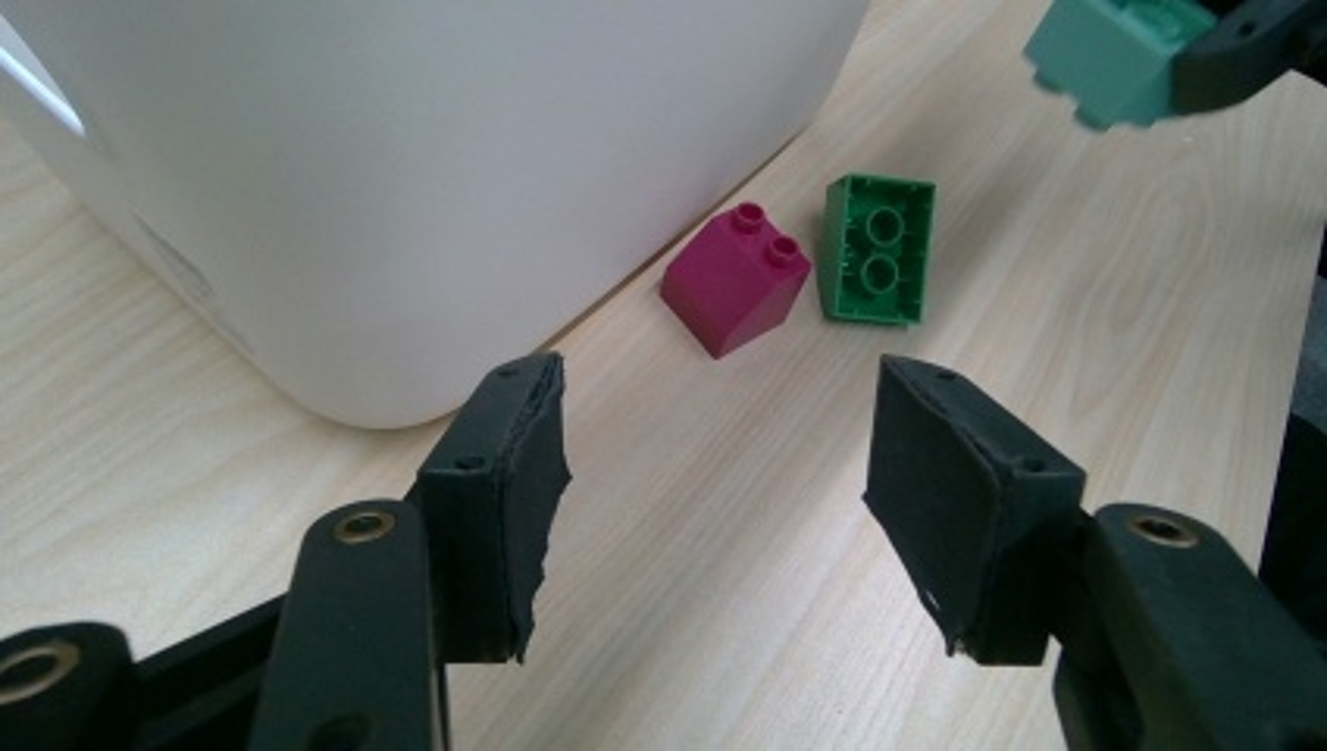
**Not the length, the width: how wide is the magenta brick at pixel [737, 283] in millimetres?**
40

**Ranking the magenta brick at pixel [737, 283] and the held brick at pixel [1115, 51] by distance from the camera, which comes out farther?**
magenta brick

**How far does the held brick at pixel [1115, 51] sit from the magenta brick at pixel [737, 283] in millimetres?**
107

